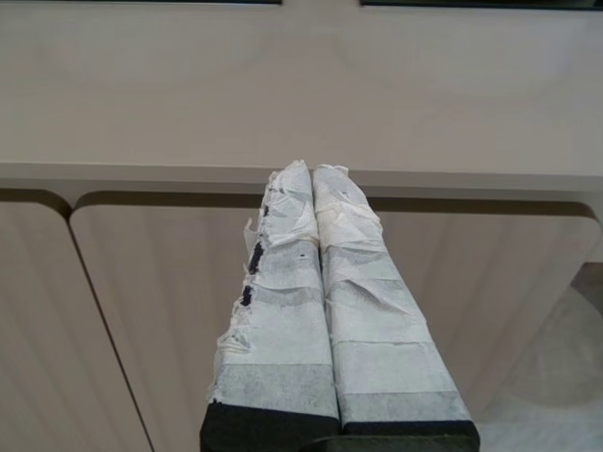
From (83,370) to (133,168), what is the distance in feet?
0.94

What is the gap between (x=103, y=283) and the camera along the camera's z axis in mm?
437

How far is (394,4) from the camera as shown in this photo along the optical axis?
0.56 m

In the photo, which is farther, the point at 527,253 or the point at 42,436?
the point at 42,436

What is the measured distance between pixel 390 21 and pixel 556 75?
0.17 meters

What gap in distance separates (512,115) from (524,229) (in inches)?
3.67

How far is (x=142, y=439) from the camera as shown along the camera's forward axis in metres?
0.66

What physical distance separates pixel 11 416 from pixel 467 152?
1.972 feet

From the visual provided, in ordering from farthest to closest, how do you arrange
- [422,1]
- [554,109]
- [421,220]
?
[422,1] → [554,109] → [421,220]

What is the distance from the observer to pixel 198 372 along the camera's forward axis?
53.7 centimetres

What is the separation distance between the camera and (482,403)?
59.1 cm

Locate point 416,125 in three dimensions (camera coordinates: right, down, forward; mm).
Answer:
(88, -78, 404)

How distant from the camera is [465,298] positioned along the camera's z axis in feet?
1.50

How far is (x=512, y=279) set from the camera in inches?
17.38

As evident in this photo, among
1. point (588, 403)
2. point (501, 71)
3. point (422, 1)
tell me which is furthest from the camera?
point (588, 403)

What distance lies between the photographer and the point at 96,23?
501mm

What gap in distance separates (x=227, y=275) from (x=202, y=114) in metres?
0.13

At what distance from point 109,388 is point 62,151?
30.8 cm

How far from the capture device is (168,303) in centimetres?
45.7

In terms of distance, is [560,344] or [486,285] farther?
[560,344]

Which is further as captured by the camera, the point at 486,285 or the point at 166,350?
the point at 166,350

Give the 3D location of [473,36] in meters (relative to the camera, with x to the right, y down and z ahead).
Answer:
(0.170, -0.187, 0.517)

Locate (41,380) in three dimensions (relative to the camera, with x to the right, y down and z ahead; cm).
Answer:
(-28.5, 16.9, 54.9)
